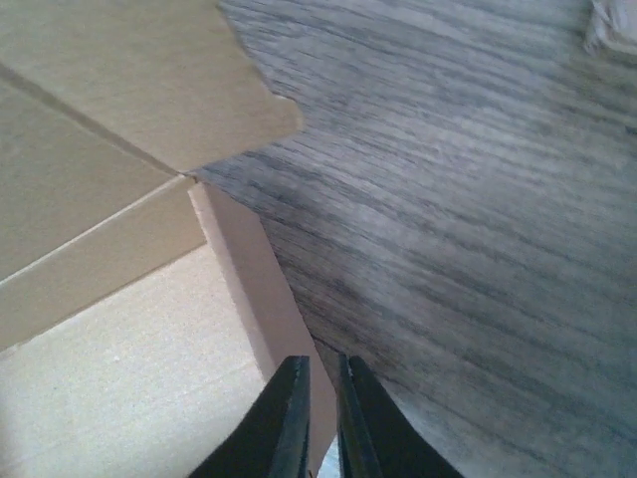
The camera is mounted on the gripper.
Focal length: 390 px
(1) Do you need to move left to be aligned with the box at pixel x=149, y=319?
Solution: yes
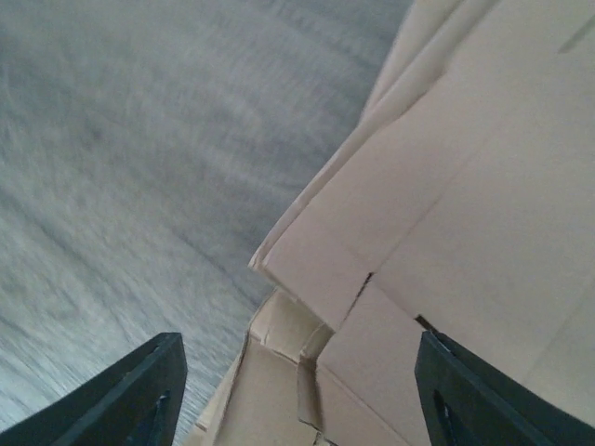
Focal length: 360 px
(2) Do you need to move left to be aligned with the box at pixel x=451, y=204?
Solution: no
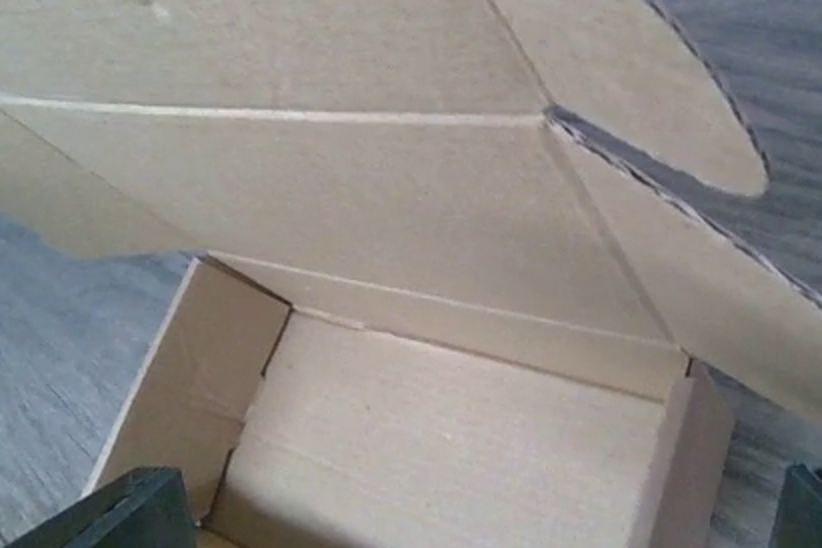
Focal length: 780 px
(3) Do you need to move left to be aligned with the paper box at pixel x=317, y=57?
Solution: yes
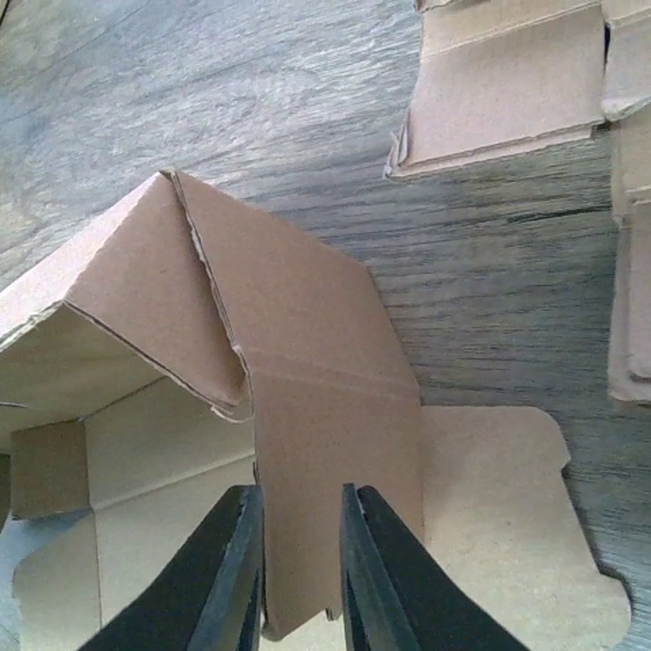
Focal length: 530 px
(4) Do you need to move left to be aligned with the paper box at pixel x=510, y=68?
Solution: no
